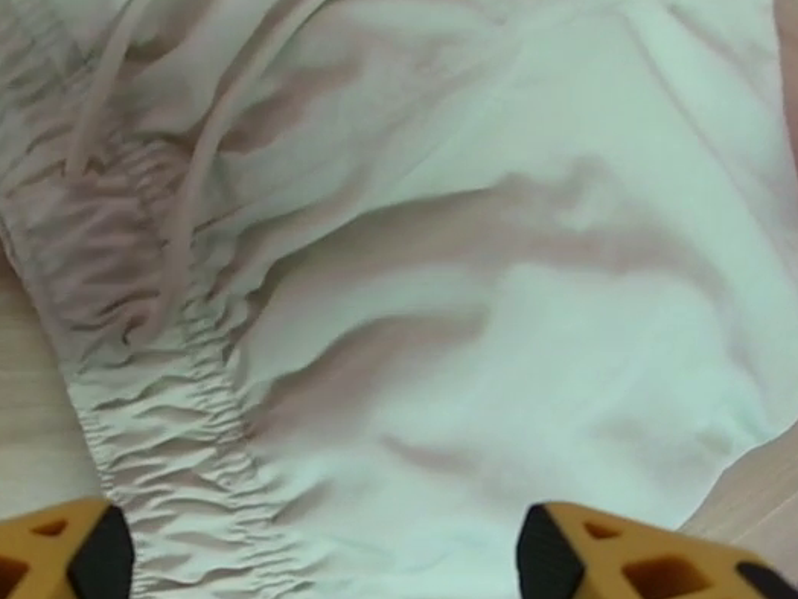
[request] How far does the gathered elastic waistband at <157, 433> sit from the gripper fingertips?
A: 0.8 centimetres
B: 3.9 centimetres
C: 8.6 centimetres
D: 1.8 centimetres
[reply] C
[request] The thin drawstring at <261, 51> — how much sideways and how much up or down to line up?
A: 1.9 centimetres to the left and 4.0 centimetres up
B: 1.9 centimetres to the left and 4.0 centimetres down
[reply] A
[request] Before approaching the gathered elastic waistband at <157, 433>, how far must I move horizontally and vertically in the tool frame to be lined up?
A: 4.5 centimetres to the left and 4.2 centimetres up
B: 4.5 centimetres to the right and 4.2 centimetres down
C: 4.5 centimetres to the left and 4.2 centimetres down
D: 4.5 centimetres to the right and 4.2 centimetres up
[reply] C
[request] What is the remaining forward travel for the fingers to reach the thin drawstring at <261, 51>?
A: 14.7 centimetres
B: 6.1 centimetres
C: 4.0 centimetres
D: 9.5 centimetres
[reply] A
